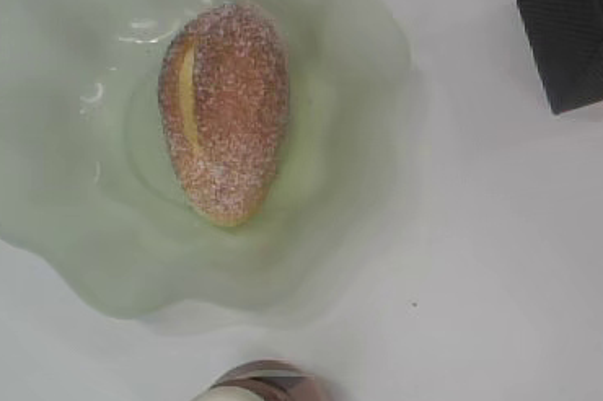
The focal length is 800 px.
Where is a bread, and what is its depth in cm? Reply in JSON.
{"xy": [224, 69], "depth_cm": 38.3}
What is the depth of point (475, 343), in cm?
43.4
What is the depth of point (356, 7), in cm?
41.0
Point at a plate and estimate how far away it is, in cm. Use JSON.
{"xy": [75, 183], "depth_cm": 42.1}
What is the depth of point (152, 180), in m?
0.44
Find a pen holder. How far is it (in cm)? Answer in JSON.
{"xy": [594, 56], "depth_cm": 37.1}
